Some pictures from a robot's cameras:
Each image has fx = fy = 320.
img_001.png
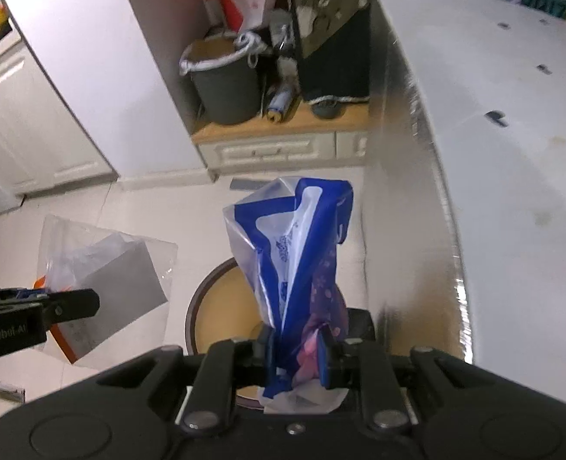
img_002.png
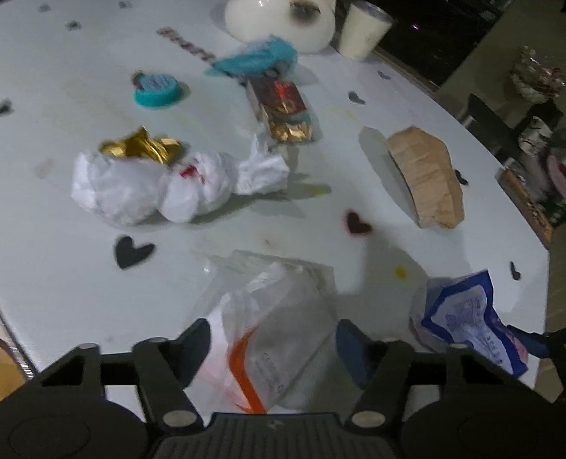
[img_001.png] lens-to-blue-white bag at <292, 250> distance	13.9 cm
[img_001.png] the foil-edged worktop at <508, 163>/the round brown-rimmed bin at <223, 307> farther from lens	the round brown-rimmed bin
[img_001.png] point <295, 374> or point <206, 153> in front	point <295, 374>
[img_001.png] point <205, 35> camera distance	112.4 cm
